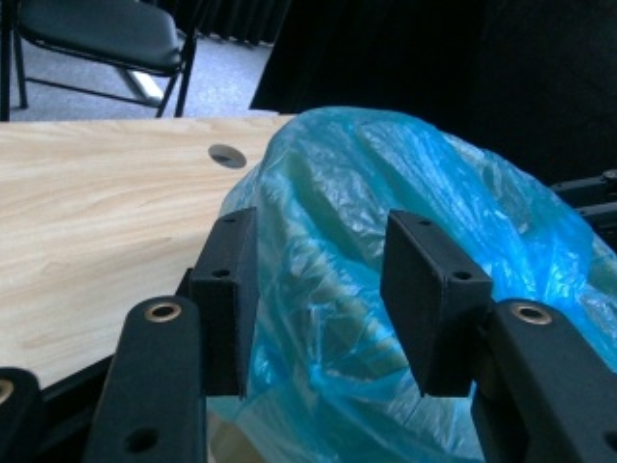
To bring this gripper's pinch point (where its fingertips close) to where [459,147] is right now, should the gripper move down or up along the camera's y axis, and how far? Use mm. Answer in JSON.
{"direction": "up", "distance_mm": 56}

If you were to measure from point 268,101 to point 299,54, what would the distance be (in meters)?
0.212

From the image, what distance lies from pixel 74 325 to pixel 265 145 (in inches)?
14.45

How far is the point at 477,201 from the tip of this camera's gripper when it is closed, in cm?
13.3

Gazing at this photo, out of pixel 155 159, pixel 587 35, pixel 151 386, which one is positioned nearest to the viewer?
pixel 151 386

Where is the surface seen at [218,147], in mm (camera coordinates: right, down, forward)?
(-115, -108, 532)

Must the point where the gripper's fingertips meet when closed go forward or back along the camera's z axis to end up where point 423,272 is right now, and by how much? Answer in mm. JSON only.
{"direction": "back", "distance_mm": 28}

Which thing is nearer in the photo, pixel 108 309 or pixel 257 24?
pixel 108 309

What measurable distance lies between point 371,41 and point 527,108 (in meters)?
0.599

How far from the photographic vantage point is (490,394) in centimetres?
7.3

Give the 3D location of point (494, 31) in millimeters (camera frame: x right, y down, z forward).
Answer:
(545, -587, 1258)

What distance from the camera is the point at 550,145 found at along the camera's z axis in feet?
3.926

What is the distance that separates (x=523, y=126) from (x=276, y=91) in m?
0.851

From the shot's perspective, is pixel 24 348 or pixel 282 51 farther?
pixel 282 51

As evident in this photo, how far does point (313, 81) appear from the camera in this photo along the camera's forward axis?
1538 mm

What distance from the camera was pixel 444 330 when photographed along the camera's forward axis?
78mm

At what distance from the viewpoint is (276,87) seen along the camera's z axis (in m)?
1.580

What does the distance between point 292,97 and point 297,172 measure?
4.902ft

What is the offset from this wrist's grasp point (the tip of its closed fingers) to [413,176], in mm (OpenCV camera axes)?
(47, -29, 93)

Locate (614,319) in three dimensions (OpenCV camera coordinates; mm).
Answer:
(161, 46, 230)

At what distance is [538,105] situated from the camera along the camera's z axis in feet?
3.946

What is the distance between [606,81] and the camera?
1.094m

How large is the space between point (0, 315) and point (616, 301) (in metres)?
0.377

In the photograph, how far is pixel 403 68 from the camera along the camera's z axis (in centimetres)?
147.4

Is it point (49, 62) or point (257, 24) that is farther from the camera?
point (257, 24)

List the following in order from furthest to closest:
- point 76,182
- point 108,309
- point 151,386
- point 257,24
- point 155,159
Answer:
point 257,24 → point 155,159 → point 76,182 → point 108,309 → point 151,386

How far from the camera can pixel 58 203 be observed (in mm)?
358
